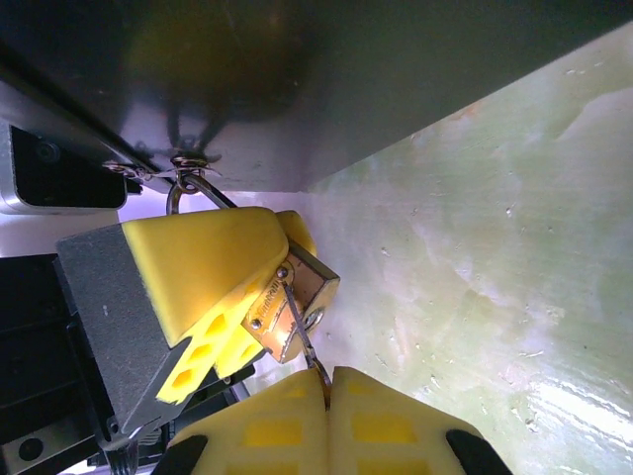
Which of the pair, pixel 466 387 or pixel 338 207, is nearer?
pixel 466 387

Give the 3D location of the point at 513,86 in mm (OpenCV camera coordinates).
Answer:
(53, -42, 105)

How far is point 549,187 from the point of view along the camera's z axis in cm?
9.6

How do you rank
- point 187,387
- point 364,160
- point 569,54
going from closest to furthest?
point 569,54
point 187,387
point 364,160

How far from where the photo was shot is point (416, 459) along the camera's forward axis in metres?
0.058

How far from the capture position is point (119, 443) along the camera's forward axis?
0.375 ft

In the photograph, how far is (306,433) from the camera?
0.209ft

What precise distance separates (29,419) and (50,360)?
0.65 inches

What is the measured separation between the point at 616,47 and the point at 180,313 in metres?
0.114

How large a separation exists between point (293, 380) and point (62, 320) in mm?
85

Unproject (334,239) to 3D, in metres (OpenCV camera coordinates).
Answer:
(0.008, 0.001, 0.208)

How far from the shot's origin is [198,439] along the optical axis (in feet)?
0.204

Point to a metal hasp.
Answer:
[183, 161]

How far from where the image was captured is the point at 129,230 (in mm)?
97

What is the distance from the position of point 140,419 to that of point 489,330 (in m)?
0.103

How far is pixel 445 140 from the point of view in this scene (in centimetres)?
13.0

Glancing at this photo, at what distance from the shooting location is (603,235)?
0.277 feet

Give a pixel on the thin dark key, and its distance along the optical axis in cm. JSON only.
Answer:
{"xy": [294, 306], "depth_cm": 10.1}

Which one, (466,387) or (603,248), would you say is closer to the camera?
(603,248)
